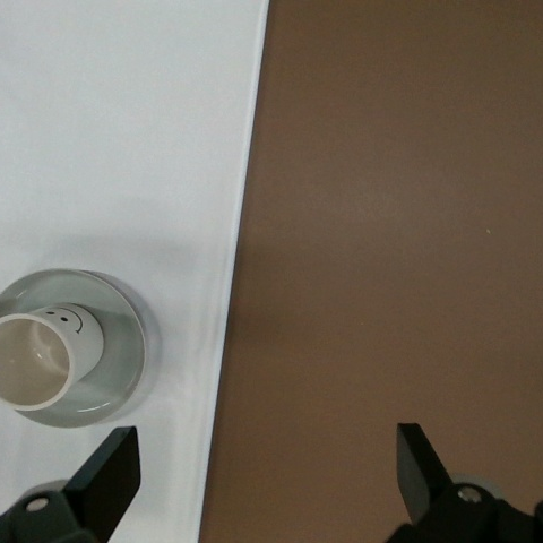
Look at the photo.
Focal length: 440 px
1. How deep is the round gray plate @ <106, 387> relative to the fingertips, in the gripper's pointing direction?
The round gray plate @ <106, 387> is 13.1 inches ahead.
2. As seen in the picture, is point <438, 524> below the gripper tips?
Yes.
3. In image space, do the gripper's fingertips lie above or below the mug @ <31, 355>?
The gripper's fingertips appear below the mug @ <31, 355> in the frame.
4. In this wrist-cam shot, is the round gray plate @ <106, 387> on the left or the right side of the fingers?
Looks like left.
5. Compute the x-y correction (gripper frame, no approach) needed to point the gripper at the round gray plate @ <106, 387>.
The in-plane displacement from the gripper axis to the round gray plate @ <106, 387> amounts to 8.1 inches to the left and 4.4 inches down.
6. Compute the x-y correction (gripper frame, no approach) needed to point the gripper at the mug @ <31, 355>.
To center the mug @ <31, 355> on the tool axis, the gripper moves 11.1 inches to the left and 2.7 inches down.
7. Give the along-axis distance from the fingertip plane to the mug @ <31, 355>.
About 12.5 inches along the axis.
